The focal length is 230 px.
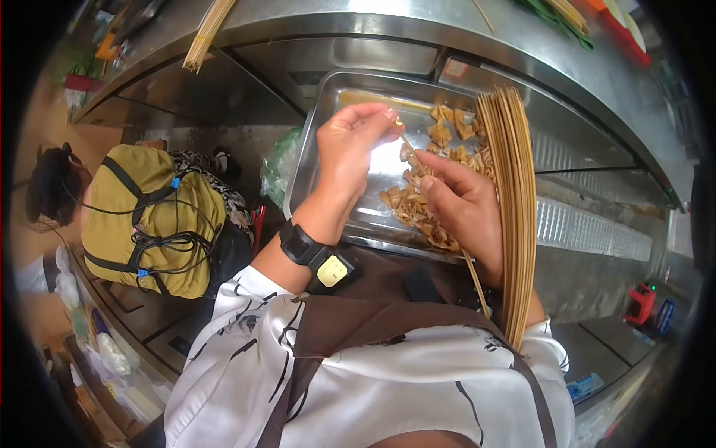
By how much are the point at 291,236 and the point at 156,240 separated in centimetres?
37.0

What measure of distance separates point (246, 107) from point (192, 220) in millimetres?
780

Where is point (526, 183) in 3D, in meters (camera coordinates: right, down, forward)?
(0.158, -0.032, 0.175)

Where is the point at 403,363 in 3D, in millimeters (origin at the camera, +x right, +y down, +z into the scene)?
(30, 104, 137)

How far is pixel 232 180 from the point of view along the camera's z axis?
94.8 centimetres

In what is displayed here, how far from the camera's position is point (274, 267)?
257mm

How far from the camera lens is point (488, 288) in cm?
23.5

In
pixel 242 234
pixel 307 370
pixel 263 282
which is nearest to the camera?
pixel 307 370

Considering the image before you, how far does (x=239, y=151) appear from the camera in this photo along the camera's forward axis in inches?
39.79

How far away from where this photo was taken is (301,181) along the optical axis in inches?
13.60

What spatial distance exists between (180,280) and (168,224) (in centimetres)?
17.0

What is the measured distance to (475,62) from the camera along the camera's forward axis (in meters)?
0.240

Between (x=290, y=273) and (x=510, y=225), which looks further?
(x=290, y=273)

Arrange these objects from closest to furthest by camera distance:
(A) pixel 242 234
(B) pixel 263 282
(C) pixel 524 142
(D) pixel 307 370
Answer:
1. (D) pixel 307 370
2. (C) pixel 524 142
3. (B) pixel 263 282
4. (A) pixel 242 234

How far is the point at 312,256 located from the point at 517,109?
10.88 inches

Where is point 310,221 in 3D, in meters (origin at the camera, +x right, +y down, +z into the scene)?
(-0.053, 0.005, 0.243)

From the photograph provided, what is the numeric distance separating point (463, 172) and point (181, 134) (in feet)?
5.042

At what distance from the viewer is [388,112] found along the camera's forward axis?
0.237 metres

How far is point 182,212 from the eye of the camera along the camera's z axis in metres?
0.449

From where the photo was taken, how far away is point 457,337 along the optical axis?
161 millimetres

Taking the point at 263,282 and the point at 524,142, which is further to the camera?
the point at 263,282

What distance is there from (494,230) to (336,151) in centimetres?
17.8

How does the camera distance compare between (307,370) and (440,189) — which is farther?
(440,189)
